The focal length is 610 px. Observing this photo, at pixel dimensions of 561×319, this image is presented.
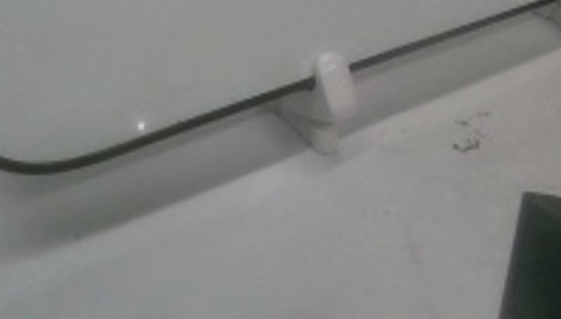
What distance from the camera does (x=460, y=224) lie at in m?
0.22

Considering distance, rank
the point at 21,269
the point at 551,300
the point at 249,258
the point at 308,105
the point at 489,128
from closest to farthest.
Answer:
the point at 551,300 → the point at 21,269 → the point at 249,258 → the point at 308,105 → the point at 489,128

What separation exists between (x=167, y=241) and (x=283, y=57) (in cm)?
7.0

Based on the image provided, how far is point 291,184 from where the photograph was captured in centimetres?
21.4

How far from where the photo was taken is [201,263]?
0.18 meters

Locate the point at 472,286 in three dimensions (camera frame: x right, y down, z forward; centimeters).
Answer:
(5.7, 3.9, 19.9)

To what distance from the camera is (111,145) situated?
17.2 centimetres

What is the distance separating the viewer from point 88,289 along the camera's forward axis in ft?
0.55

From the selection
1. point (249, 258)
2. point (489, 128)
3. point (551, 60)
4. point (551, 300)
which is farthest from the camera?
point (551, 60)

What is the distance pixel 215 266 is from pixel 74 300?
0.141ft

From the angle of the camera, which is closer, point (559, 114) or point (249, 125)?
point (249, 125)

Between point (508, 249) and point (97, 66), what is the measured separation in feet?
0.47

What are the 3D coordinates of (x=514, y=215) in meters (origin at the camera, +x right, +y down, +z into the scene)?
(0.078, 0.020, 0.225)

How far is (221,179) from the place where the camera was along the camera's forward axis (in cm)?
20.8

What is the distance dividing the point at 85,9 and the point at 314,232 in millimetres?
98

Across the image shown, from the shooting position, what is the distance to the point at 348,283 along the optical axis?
0.19 m

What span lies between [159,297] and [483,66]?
0.610 feet

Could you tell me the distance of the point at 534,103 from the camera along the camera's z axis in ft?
0.90

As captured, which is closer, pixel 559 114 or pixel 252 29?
pixel 252 29

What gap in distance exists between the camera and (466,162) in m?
0.24

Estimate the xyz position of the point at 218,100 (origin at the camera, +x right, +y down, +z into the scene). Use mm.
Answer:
(-20, -18, 191)

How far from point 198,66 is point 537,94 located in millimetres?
161

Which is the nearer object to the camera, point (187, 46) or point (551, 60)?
point (187, 46)
